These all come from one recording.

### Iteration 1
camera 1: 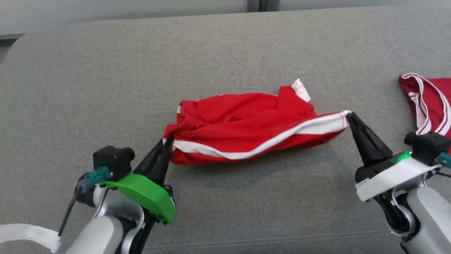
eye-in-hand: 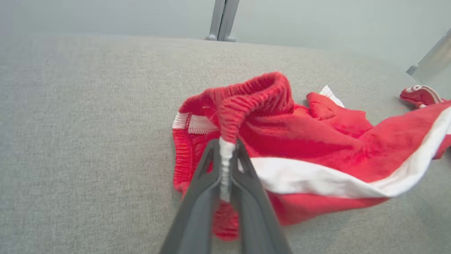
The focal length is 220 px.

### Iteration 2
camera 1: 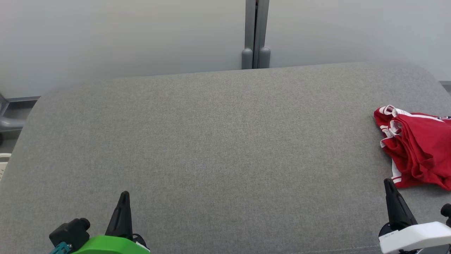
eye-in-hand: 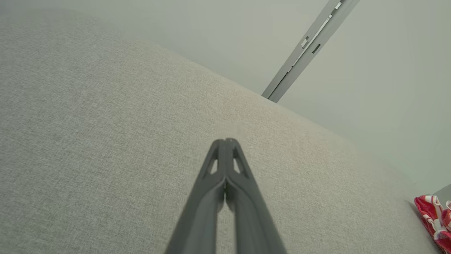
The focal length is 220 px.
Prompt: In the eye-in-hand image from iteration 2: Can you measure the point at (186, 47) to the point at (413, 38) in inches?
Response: 28.8

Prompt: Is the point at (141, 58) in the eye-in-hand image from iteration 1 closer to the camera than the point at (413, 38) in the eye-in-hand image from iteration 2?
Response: yes

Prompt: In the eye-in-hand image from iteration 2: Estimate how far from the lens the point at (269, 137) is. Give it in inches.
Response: 15.1

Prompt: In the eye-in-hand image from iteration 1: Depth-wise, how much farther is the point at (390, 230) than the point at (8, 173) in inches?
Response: 2.8

